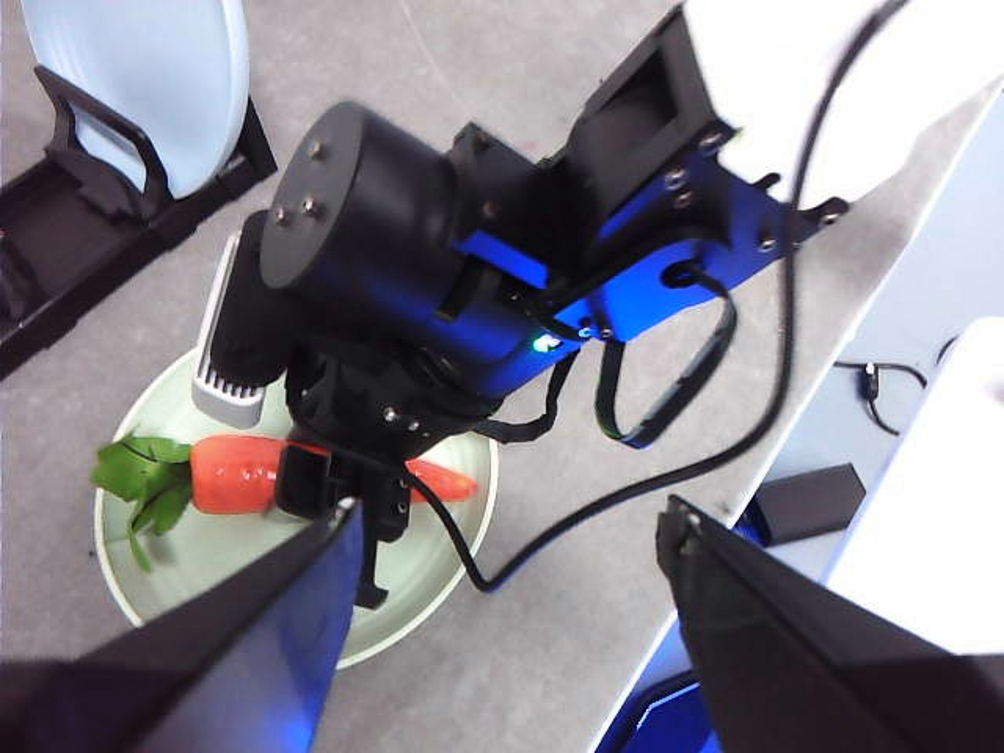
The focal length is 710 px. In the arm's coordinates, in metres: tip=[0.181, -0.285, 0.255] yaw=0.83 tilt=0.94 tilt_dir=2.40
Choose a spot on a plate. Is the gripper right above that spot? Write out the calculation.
Plate: at (207, 548)
Going straight down, the gripper lands at: (520, 733)
Error right in the picture: about -0.160 m
Error up in the picture: about 0.086 m
Picture right, in the arm's axes = (cos(yaw), sin(yaw)) = (cos(0.83), sin(0.83)) = (0.675, 0.738)
Picture up, in the arm's axes = (-sin(yaw), cos(yaw)) = (-0.738, 0.675)
Move = error right * picture right + error up * picture up = -0.160 * (0.675, 0.738) + 0.086 * (-0.738, 0.675) = (-0.171, -0.060) m
New position = tip + move = (0.181, -0.285) + (-0.171, -0.060) = (0.010, -0.345) m
Distance to move = sqrt((-0.171)^2 + (-0.060)^2) = 0.181 m
Lined up (within 0.02 m)? 0.181 >= 0.02, so no
